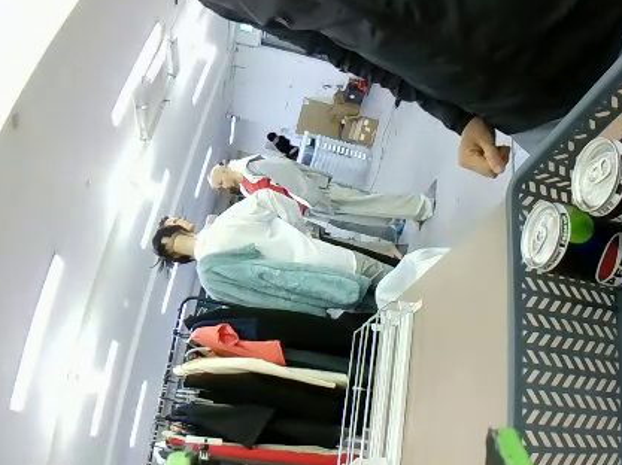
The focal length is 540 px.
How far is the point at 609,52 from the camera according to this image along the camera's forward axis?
26.08 inches

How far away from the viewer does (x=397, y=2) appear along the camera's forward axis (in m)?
0.650

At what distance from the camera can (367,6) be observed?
67.0 cm

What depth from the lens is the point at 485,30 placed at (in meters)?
0.657

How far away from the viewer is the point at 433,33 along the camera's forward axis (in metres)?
0.676

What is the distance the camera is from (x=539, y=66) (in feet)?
2.252
